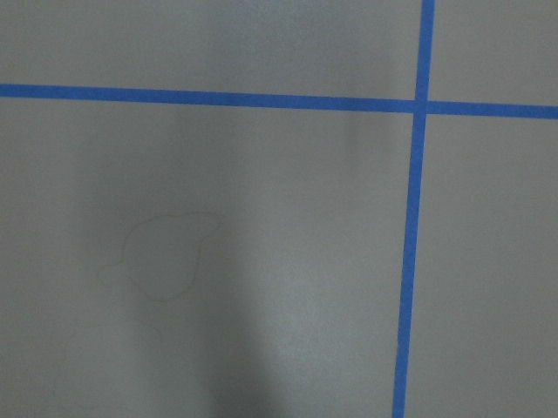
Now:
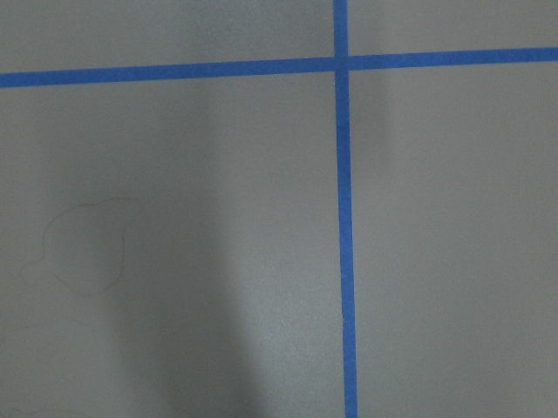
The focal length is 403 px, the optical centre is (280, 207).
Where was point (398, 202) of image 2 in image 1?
[461, 239]
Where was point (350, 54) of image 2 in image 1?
[429, 99]
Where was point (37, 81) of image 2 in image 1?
[137, 97]
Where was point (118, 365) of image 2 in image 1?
[181, 368]
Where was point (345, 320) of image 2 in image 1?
[400, 345]
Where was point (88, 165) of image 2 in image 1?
[176, 179]
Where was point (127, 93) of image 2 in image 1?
[220, 116]
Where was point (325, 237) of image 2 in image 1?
[389, 265]
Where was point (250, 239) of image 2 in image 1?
[319, 260]
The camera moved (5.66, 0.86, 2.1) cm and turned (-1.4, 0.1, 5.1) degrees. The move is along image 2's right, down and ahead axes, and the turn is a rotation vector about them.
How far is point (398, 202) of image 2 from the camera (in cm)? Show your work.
Match in image 1: (461, 239)
Lens distortion: small
With the camera's turn undone = (461, 239) rotated by (1.4, -0.1, -5.1) degrees = (462, 213)
Disparity in x = 462 − 398 = 64 px
Pixels from centre = 462 − 280 = 182 px
Depth = (focal length × move right − pixels from centre × move ahead) / disparity = (403 × 5.66 − 182 × 2.1) / 64 = (2280.98 − 382.2) / 64 = 1898.78 / 64 = 29.7 cm
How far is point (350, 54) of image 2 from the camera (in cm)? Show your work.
Match in image 1: (429, 99)
Lens distortion: small
With the camera's turn undone = (429, 99) rotated by (1.4, -0.1, -5.1) degrees = (419, 76)
Disparity in x = 419 − 350 = 69 px
Pixels from centre = 419 − 280 = 139 px
Depth = (focal length × move right − pixels from centre × move ahead) / disparity = (403 × 5.66 − 139 × 2.1) / 69 = (2280.98 − 291.9) / 69 = 1989.08 / 69 = 28.8 cm
